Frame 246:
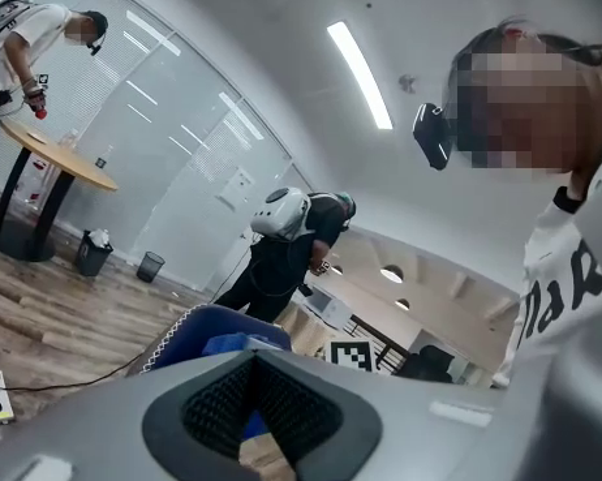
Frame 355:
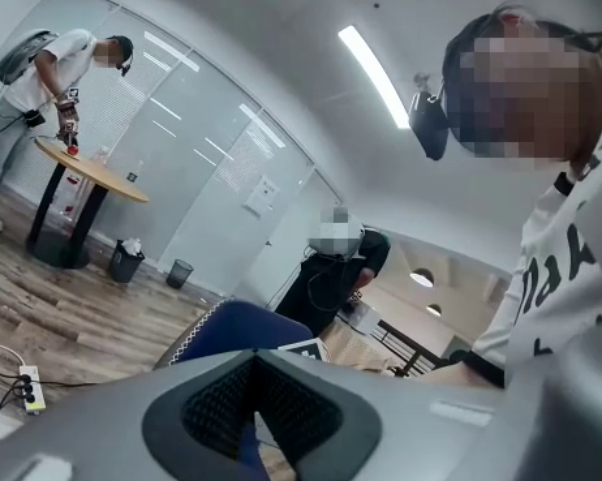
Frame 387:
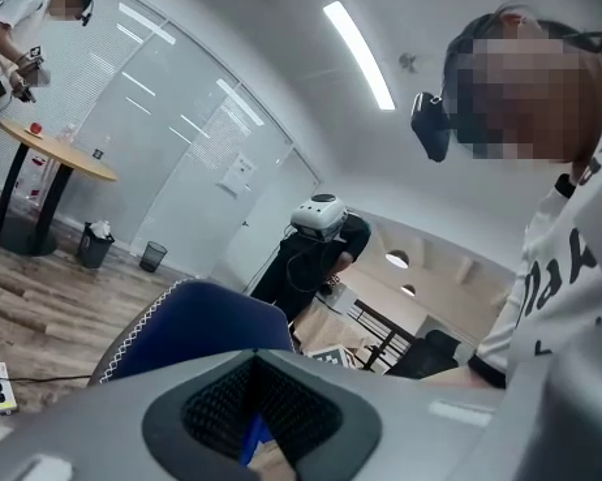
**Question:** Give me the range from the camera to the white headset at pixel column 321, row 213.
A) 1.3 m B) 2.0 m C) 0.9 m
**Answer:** A) 1.3 m

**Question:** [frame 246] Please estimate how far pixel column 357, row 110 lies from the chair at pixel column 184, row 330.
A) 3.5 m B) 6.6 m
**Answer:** A) 3.5 m

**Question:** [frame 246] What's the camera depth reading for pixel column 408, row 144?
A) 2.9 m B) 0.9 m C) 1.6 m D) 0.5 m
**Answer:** A) 2.9 m

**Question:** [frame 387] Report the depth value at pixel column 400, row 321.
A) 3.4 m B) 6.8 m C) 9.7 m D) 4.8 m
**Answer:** B) 6.8 m

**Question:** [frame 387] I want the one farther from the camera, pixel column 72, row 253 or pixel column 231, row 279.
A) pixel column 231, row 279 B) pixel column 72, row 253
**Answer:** A) pixel column 231, row 279

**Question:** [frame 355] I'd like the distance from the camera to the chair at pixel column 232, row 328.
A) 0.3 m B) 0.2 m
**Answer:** A) 0.3 m

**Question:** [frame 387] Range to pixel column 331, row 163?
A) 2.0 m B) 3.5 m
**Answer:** B) 3.5 m

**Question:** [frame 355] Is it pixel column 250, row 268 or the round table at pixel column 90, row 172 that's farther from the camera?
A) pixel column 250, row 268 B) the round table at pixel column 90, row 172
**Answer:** A) pixel column 250, row 268

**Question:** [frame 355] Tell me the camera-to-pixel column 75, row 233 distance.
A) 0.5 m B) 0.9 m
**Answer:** B) 0.9 m

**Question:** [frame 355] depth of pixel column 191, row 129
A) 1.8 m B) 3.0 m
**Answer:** A) 1.8 m

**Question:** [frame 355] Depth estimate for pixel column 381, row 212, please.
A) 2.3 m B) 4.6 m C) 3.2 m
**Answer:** C) 3.2 m

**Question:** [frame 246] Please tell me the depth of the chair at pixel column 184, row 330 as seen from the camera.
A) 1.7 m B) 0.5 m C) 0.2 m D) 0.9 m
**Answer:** C) 0.2 m

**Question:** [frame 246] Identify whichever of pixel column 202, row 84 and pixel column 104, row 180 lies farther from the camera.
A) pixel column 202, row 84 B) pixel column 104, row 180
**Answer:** A) pixel column 202, row 84

